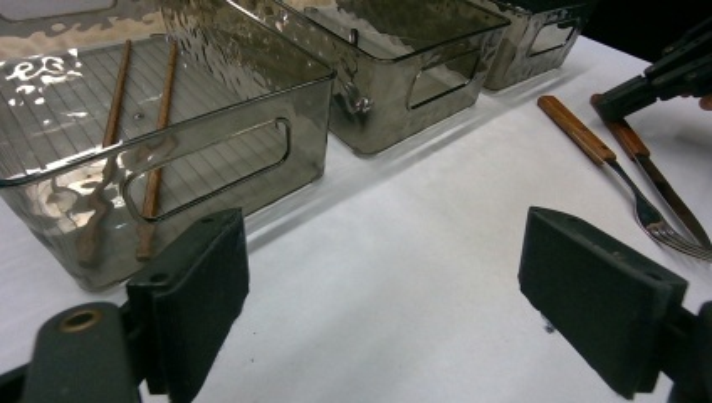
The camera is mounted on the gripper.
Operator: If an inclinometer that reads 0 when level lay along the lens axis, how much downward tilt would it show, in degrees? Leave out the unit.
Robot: 46
